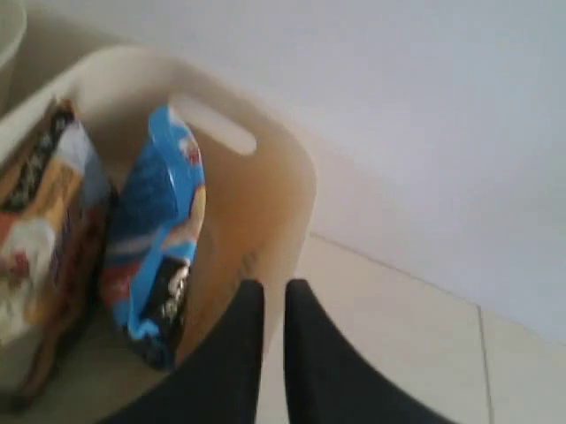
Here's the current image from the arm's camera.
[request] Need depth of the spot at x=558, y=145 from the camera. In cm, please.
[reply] The camera is 31.7 cm from the spot at x=558, y=145.
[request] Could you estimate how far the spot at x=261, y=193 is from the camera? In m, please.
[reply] It's 0.347 m away.
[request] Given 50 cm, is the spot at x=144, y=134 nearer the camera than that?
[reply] Yes.
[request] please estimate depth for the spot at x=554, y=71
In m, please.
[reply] It's about 0.269 m away.
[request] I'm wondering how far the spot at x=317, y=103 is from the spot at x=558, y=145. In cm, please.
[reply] 17.6 cm or so.
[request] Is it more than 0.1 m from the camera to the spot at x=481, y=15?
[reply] Yes.
